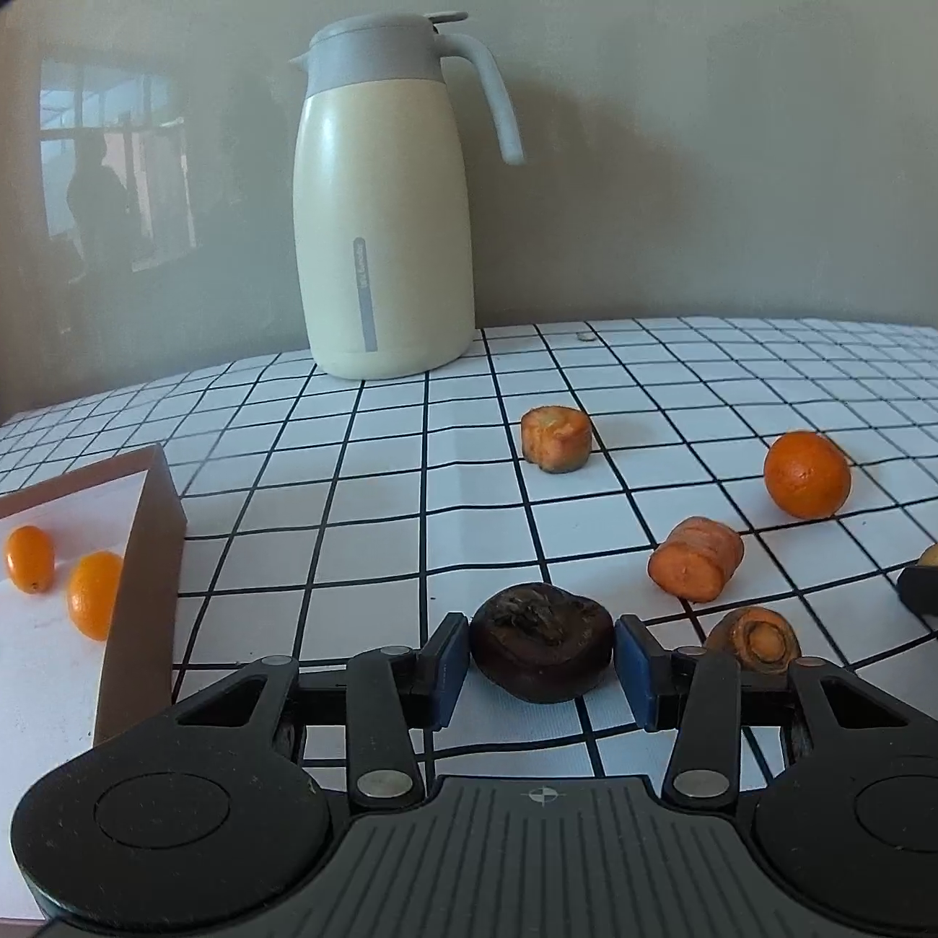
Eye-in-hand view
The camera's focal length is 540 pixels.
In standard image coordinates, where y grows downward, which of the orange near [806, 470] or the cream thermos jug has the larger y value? the orange
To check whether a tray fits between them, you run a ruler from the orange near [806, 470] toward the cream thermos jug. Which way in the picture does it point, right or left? left
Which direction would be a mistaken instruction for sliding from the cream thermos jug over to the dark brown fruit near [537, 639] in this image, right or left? left
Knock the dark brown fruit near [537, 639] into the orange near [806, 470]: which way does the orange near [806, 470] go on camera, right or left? right
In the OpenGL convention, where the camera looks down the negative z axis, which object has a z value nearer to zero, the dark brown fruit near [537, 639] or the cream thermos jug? the dark brown fruit
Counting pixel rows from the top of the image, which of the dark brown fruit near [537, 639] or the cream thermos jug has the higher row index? the dark brown fruit
